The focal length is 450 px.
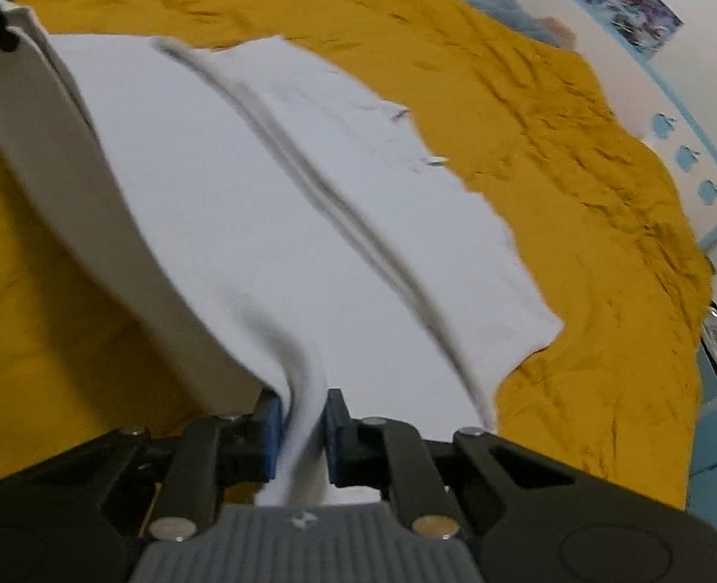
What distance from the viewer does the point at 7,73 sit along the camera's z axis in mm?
169

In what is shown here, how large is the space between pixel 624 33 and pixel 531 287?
66.49 inches

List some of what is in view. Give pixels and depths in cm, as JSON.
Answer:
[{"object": "white garment", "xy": [250, 225], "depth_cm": 32.0}]

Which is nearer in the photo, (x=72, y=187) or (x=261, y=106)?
(x=72, y=187)

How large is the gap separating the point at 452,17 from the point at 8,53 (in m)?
1.281

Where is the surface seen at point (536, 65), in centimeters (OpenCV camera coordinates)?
(61.3, -74.6, 126.7)

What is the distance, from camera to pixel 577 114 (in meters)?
1.262

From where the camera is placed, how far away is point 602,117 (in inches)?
49.73

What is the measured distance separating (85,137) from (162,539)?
0.569 feet

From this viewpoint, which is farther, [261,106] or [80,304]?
[261,106]

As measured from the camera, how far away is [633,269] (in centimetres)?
90.6

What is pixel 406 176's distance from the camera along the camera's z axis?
51.3cm

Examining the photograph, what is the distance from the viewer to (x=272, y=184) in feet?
1.196

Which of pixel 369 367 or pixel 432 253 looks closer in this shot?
pixel 369 367

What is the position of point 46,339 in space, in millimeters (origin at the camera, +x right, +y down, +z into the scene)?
(-160, 25, 187)

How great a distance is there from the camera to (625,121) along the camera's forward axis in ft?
4.982

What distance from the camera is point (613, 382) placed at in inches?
21.62

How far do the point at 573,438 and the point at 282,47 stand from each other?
603mm
